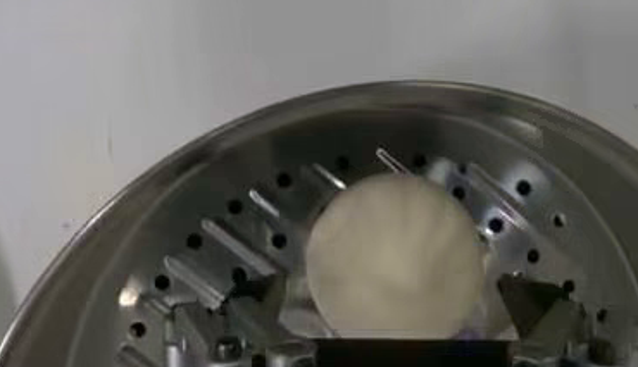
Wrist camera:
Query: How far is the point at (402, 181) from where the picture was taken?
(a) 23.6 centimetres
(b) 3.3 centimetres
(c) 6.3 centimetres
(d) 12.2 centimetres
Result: (a) 23.6 centimetres
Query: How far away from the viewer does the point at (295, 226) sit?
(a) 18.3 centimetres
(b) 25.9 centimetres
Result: (b) 25.9 centimetres
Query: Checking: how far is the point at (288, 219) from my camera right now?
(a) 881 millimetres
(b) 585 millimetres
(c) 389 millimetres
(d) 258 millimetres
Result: (d) 258 millimetres
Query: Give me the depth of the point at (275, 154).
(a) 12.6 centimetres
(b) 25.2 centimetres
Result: (b) 25.2 centimetres
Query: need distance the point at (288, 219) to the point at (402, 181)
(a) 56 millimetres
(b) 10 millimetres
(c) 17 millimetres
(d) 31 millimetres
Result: (a) 56 millimetres
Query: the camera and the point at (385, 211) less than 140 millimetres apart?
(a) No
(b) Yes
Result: (a) No
